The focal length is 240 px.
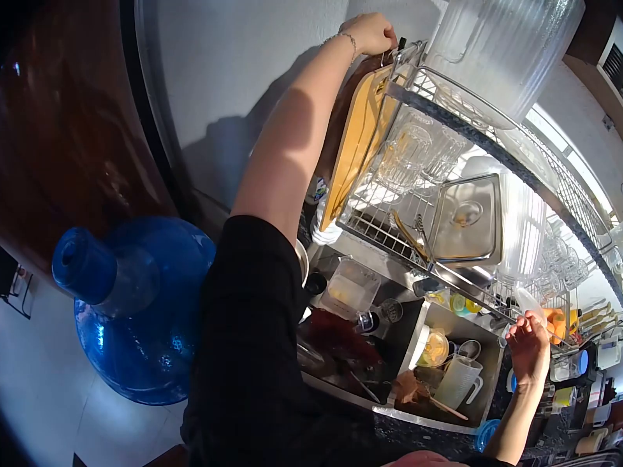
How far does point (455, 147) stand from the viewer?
391 millimetres

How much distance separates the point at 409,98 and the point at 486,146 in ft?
0.319

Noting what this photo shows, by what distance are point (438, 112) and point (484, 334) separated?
0.871 m

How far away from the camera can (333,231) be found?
2.164 ft

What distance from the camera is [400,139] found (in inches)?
15.26

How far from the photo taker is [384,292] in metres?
0.819

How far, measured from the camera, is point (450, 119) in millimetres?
194

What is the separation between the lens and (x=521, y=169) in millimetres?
178

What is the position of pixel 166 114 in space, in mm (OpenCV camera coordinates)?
(-752, -606, 943)

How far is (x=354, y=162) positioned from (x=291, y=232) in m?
0.231

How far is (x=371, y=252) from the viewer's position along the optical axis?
74.0 centimetres

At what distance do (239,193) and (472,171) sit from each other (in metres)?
0.554

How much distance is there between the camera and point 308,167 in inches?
8.39

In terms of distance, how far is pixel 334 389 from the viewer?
1.673 ft

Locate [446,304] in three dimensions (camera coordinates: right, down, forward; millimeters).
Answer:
(464, 246, 707)

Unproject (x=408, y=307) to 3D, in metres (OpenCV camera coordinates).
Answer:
(0.332, 0.254, 0.749)
